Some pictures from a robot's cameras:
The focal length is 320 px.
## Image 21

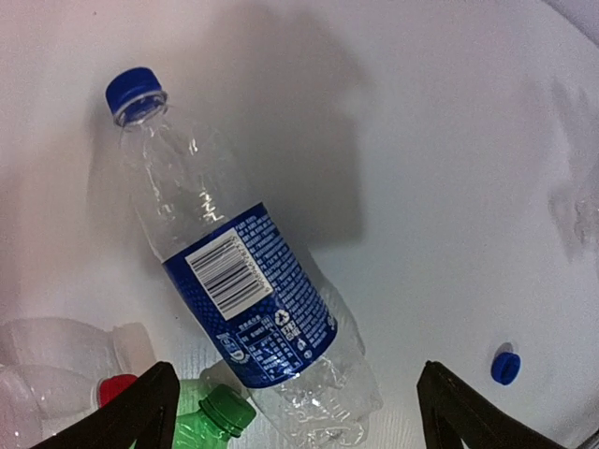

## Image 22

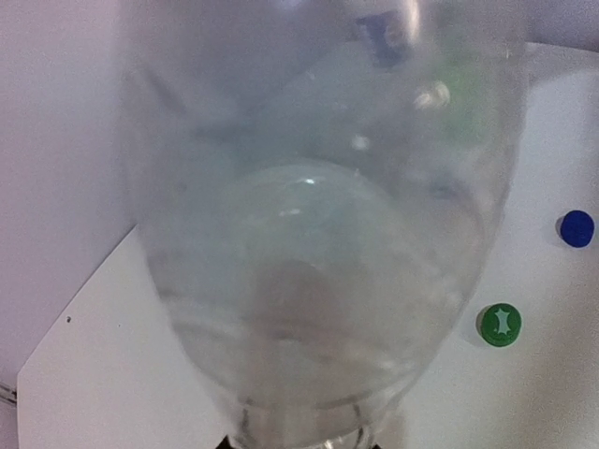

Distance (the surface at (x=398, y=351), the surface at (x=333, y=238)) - 13.2 cm
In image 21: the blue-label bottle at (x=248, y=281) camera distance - 13.3 cm
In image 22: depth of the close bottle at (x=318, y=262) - 30.2 cm
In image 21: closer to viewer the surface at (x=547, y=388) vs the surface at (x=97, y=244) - the surface at (x=97, y=244)
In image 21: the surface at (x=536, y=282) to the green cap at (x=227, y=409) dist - 29.1 cm
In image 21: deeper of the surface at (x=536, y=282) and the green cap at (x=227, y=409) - the surface at (x=536, y=282)
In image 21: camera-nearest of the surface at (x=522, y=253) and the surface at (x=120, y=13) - the surface at (x=120, y=13)
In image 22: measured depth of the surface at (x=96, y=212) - 50.2 cm
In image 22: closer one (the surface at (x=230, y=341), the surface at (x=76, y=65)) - the surface at (x=230, y=341)
